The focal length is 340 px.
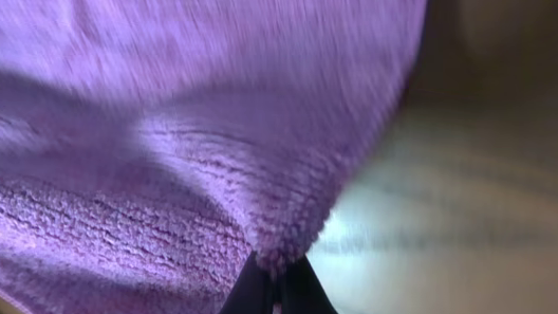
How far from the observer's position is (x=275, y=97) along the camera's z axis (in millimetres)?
134

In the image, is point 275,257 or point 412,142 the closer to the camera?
point 275,257

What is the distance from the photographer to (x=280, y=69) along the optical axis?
0.130m

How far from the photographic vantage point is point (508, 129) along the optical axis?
11.1 centimetres

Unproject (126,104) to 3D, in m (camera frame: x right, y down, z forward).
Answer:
(-0.073, -0.025, 0.160)

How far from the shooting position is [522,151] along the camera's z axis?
112 millimetres

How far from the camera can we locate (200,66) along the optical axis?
14.1 cm

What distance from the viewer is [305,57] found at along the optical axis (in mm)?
126

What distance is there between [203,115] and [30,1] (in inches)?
4.33

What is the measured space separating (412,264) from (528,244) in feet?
0.130

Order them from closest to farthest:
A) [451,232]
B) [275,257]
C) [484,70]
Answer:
[275,257] < [484,70] < [451,232]

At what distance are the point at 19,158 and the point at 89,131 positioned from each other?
0.158 feet

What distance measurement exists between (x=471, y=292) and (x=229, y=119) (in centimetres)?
11.4

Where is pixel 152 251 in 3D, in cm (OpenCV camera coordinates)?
(-6.0, 4.4, 16.2)

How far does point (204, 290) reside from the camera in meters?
0.156

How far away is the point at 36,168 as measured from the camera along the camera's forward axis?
0.179 metres

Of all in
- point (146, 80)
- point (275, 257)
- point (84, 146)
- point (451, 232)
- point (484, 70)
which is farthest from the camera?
point (84, 146)

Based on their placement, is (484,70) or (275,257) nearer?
(275,257)

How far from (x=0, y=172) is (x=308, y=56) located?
0.179 m

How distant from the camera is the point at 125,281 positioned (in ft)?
0.574

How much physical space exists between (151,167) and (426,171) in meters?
0.119

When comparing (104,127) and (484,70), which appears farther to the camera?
(104,127)

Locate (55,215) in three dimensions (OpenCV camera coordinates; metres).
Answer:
(-0.115, 0.030, 0.174)
